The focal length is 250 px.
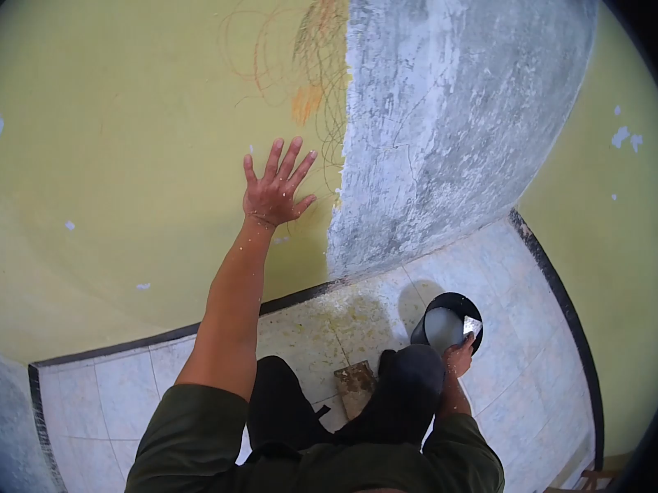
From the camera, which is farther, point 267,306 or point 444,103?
point 267,306

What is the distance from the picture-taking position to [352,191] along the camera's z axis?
1.815ft

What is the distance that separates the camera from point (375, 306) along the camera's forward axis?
0.991 m

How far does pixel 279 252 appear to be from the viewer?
24.70 inches

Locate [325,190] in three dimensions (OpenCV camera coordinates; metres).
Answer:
(-0.006, -0.116, 0.518)

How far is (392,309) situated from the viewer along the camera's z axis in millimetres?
980

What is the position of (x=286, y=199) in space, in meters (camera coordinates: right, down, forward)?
(-0.075, -0.084, 0.442)

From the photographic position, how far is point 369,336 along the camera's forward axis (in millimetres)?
919

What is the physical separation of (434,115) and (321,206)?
325 mm

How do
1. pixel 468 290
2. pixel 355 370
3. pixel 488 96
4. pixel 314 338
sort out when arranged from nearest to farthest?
1. pixel 488 96
2. pixel 355 370
3. pixel 314 338
4. pixel 468 290

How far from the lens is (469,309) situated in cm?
76.4

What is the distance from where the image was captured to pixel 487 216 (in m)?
1.116

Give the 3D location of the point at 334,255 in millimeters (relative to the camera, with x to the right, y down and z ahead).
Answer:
(16, 27, 772)

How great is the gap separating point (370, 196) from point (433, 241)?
1.906ft

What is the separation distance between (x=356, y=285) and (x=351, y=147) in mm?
681

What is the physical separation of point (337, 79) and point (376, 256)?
0.684 meters

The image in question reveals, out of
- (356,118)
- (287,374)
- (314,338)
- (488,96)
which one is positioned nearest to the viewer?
(356,118)

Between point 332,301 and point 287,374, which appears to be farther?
point 332,301

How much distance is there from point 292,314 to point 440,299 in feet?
1.820

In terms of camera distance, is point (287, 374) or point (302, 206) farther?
point (287, 374)

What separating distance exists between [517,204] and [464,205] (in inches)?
26.39

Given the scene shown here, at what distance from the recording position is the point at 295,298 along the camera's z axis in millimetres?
938

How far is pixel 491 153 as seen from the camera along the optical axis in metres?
0.645
